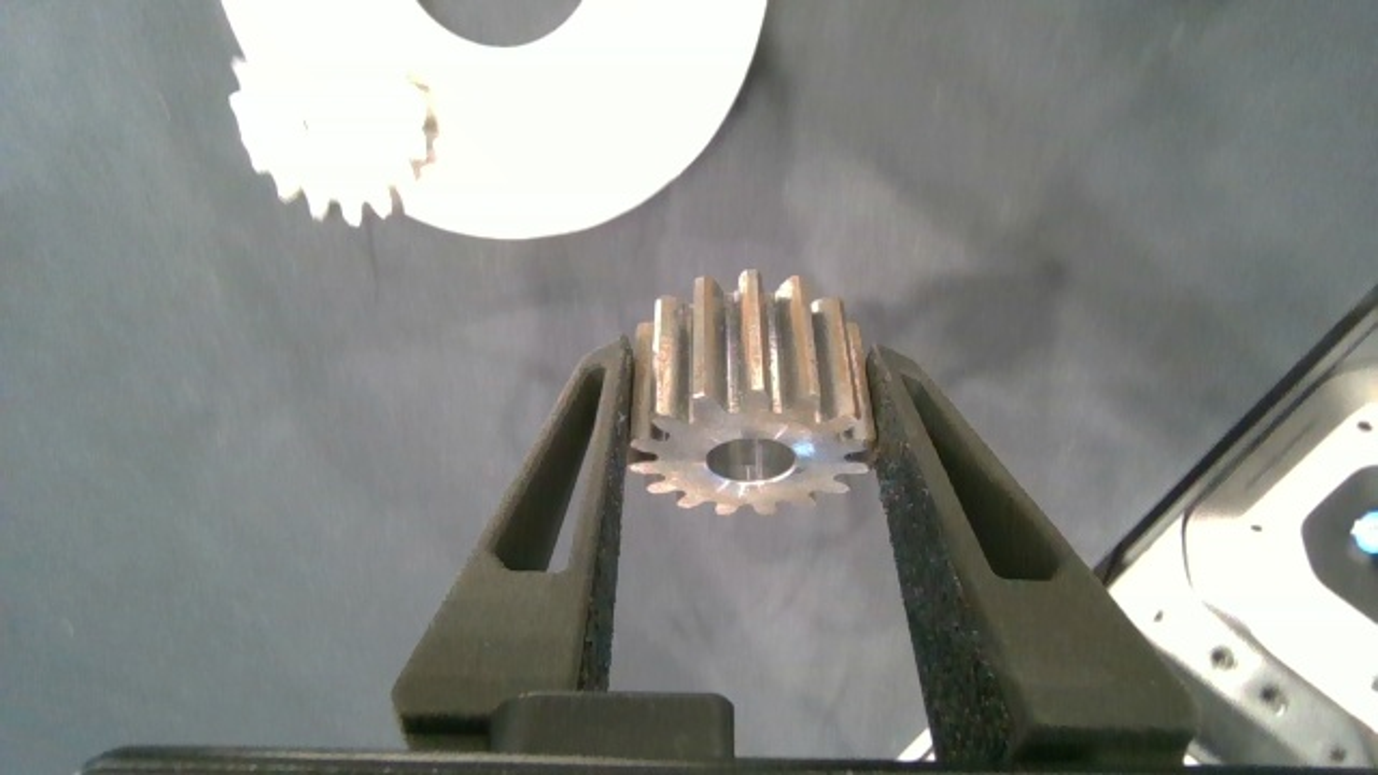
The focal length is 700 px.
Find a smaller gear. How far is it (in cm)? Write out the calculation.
Pixel: (332, 125)
Edges: (242, 134), (430, 156)
Size in pixels = sqrt((430 - 242)**2 + (156 - 134)**2) = 189 px
Real size ~ 4.1 cm
Distance from the camera = focal length * real size / size in pixels = 700 * 4.1 / 189 = 15.2 cm
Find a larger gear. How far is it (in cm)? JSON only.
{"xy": [754, 429], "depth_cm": 11.0}
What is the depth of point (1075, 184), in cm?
21.4
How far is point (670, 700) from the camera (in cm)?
6.1
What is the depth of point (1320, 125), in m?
0.213
